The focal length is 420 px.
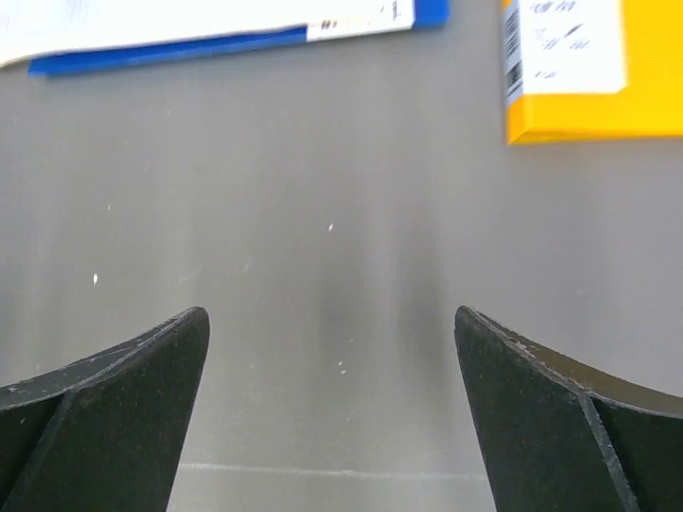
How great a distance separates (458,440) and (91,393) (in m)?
0.201

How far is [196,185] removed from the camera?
0.289 m

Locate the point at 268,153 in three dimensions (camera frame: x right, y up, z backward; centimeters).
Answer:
(-5.0, 7.3, -28.4)

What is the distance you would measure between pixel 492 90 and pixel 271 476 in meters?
0.273

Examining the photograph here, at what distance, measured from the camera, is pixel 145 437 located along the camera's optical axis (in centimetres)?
10.0

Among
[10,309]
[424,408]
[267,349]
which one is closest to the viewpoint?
[424,408]

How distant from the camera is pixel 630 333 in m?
0.224

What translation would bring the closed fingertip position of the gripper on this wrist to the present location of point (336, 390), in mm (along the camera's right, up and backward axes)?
(1, -57, -96)

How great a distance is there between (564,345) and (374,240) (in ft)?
0.401

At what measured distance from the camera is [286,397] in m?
0.249

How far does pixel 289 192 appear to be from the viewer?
0.905 feet

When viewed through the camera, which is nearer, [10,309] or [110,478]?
[110,478]

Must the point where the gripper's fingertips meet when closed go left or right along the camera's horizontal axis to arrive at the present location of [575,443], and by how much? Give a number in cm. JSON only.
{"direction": "right", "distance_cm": 4.6}

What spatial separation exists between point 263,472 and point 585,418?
21.6 cm

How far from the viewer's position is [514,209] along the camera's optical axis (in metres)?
0.248

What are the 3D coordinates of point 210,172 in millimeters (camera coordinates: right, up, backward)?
(-91, 61, -289)

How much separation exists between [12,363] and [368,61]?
1.055ft

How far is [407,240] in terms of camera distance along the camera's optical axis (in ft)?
0.839

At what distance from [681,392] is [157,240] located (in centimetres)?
32.1

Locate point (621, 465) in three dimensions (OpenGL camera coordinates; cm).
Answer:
(4.2, -3.1, -6.2)

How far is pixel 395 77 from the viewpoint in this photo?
0.279m

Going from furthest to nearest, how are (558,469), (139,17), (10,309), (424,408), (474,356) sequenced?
(139,17), (10,309), (424,408), (474,356), (558,469)

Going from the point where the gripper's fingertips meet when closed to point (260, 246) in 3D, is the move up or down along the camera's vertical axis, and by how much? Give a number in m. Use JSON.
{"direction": "up", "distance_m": 0.028}

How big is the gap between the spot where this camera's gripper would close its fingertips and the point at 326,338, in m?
0.107

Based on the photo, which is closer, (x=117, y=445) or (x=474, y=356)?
(x=117, y=445)

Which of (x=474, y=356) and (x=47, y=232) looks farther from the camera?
(x=47, y=232)

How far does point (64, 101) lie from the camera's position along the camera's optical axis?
324 millimetres
